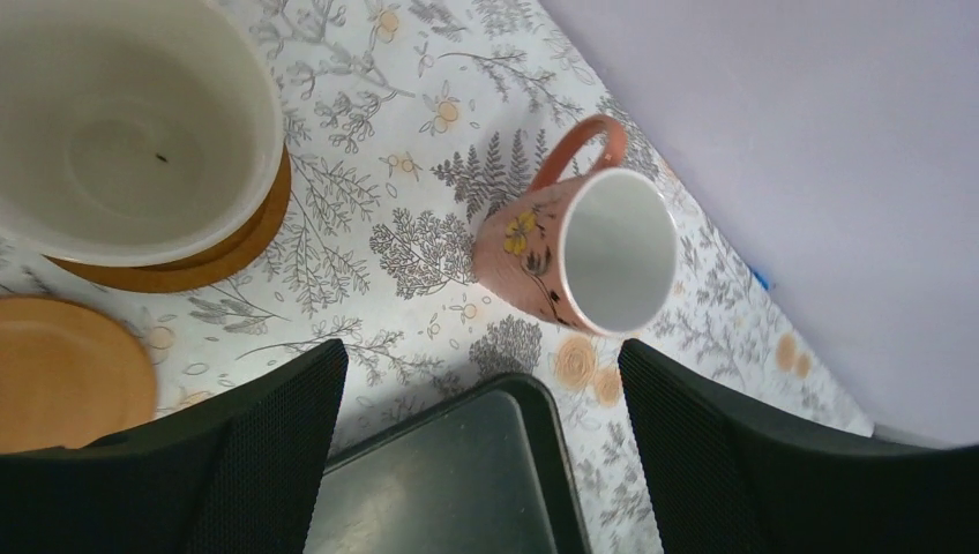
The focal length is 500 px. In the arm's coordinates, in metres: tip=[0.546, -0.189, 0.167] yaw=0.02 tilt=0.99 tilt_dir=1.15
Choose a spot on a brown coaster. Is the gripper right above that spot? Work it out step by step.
Brown coaster: pixel (195, 271)
Going straight down, the gripper lands at: (344, 312)
Gap right in the image: about -0.070 m
Gap up in the image: about 0.022 m
Image right, in the arm's axes = (cos(yaw), sin(yaw)) = (cos(0.02), sin(0.02)) = (1.000, 0.020)
Image up, in the arm's axes = (-sin(yaw), cos(yaw)) = (-0.020, 1.000)
Move = gap right * image right + gap up * image up = -0.070 * (1.000, 0.020) + 0.022 * (-0.020, 1.000) = (-0.070, 0.021) m
Goal = tip + move = (0.546, -0.189) + (-0.070, 0.021) = (0.476, -0.168) m
Distance to move = sqrt((-0.070)^2 + 0.021^2) = 0.073 m
Lined up (within 0.02 m)? 0.073 >= 0.02, so no
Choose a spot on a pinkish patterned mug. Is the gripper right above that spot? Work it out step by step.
Pinkish patterned mug: pixel (603, 247)
Going straight down, the gripper lands at: (344, 312)
Gap right in the image: about 0.127 m
Gap up in the image: about 0.036 m
Image right, in the arm's axes = (cos(yaw), sin(yaw)) = (cos(0.02), sin(0.02)) = (1.000, 0.020)
Image up, in the arm's axes = (-sin(yaw), cos(yaw)) = (-0.020, 1.000)
Move = gap right * image right + gap up * image up = 0.127 * (1.000, 0.020) + 0.036 * (-0.020, 1.000) = (0.126, 0.039) m
Goal = tip + move = (0.546, -0.189) + (0.126, 0.039) = (0.672, -0.150) m
Distance to move = sqrt(0.126^2 + 0.039^2) = 0.132 m
Lined up (within 0.02 m)? 0.132 >= 0.02, so no
